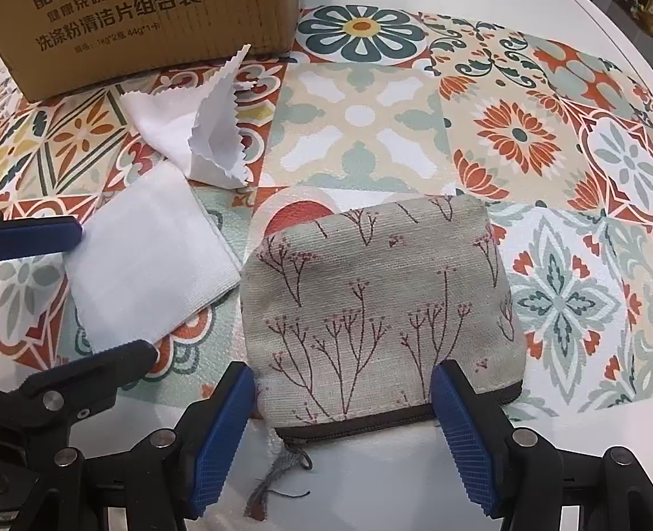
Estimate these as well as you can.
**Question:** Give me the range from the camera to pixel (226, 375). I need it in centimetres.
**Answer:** 11

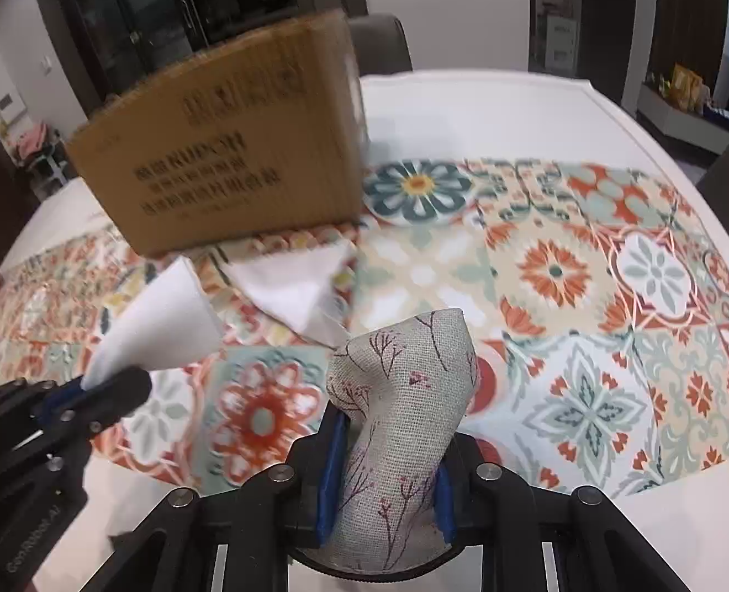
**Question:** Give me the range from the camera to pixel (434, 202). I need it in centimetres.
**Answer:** 26

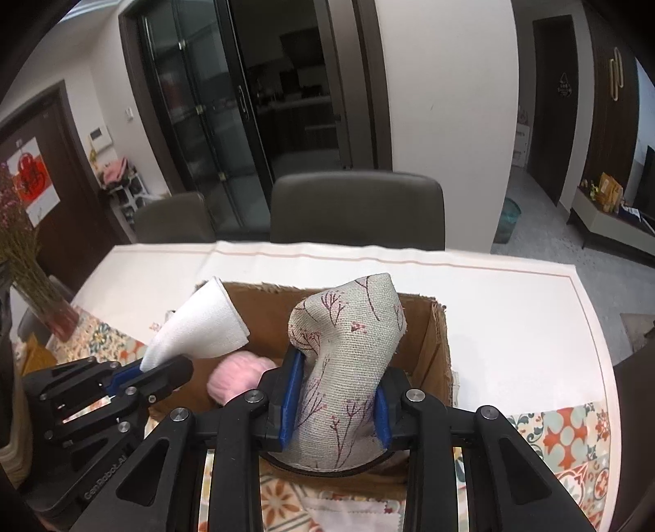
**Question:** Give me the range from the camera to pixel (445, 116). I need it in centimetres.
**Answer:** 83

